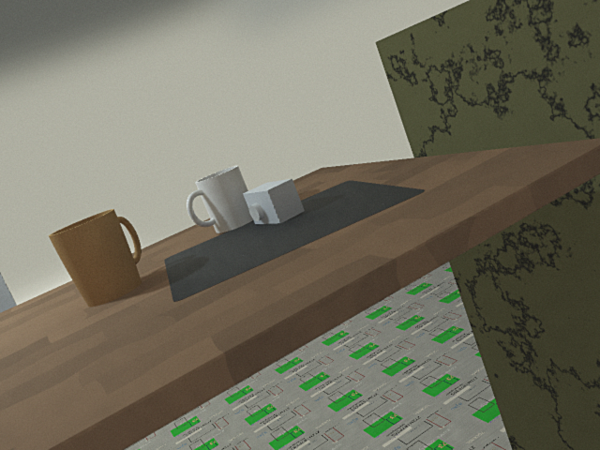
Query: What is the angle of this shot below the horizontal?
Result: About 12°.
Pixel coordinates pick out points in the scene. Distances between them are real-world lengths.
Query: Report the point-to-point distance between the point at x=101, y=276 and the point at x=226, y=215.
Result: About 24.7 cm.
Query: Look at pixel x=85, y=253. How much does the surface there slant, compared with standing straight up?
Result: About 3°.
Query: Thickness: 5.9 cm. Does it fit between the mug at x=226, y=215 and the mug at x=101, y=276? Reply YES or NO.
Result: YES.
